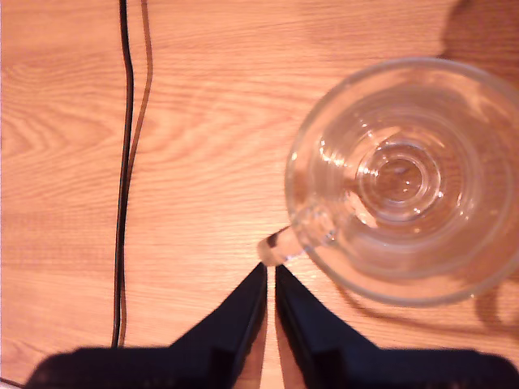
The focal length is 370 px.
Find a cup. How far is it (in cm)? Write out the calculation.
Position in the image: (402, 170)
Edge pixels: (374, 299), (451, 62)
Size in pixels = √((451 − 374)² + (299 − 62)²) = 249 px
True size ≈ 13.2 cm
Distance from the camera = focal length × true size ÷ size in pixels = 370 × 13.2 ÷ 249 = 19.6 cm
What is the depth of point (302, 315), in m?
0.092
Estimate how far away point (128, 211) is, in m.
0.255
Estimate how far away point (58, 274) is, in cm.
27.6
